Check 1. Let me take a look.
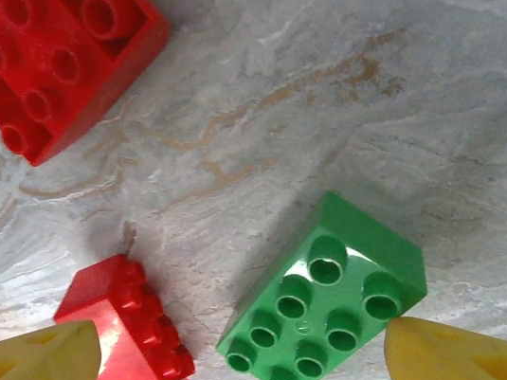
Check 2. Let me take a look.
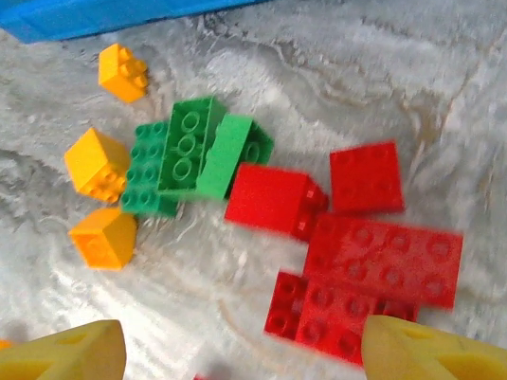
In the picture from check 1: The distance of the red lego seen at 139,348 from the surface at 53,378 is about 5 cm.
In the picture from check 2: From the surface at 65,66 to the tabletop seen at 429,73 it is 33 cm.
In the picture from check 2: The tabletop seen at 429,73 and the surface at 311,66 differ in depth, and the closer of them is the tabletop seen at 429,73.
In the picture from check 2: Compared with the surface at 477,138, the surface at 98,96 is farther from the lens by 14 cm.
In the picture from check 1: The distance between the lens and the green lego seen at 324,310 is 10 cm.
